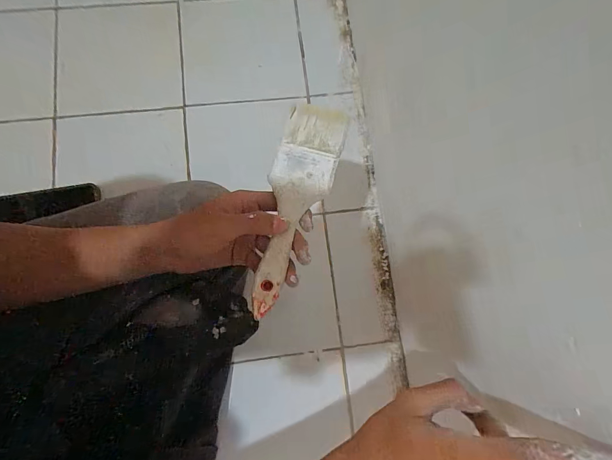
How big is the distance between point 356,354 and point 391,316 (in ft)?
0.246

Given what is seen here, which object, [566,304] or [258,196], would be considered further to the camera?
[258,196]

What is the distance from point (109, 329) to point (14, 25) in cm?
57.1

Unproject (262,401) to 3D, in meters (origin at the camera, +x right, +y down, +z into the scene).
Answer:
(-0.061, 0.243, 0.461)

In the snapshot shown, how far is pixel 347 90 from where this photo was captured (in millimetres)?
537

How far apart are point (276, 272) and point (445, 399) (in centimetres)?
16.8

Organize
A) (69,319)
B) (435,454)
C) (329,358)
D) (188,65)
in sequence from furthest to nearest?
(188,65) > (329,358) > (69,319) > (435,454)

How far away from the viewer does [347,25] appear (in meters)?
0.559

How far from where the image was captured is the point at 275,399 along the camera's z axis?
462 mm

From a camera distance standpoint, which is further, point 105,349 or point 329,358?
point 329,358

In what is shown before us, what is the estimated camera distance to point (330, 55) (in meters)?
0.576

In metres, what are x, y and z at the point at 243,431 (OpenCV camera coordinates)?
(-0.087, 0.279, 0.450)

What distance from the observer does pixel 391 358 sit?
468 millimetres

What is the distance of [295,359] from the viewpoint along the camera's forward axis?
465 mm

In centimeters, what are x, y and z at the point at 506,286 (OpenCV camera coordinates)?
(15.7, 4.4, 25.4)

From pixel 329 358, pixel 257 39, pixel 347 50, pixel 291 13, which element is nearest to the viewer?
pixel 329 358

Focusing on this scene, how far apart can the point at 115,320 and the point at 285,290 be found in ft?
0.729

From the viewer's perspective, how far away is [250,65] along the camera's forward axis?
2.499ft

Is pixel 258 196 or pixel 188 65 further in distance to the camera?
pixel 188 65

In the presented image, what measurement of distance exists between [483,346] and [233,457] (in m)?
0.360

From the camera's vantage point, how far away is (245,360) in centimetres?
46.2

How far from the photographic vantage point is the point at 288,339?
47.2cm

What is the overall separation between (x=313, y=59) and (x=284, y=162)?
37.6 cm
